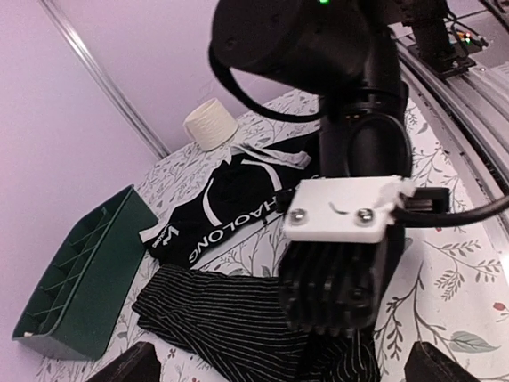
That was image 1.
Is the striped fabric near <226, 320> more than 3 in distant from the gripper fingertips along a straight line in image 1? yes
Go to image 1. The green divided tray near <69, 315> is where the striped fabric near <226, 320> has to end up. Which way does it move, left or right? left
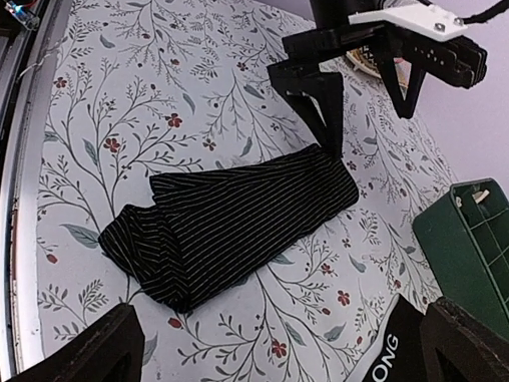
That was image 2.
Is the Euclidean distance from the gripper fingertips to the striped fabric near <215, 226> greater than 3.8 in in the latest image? yes
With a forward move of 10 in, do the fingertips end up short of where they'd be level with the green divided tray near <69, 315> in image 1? no
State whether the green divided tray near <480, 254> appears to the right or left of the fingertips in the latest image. right
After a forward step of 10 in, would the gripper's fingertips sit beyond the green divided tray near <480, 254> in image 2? yes
